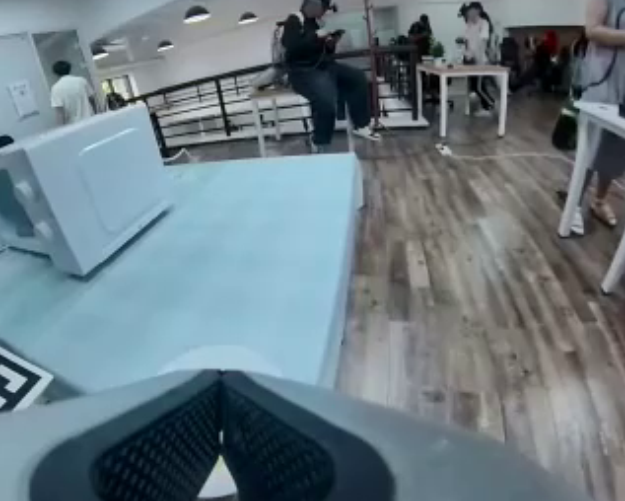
Question: Has the white box-shaped microwave got more than 270mm of space between it and the camera?
Answer: Yes.

Question: What's the camera's distance to the surface at <430, 255>?
Answer: Approximately 1600mm.

Question: Do you think the surface at <10, 131> or the surface at <316, 176> is closer to the camera?
Answer: The surface at <316, 176>.

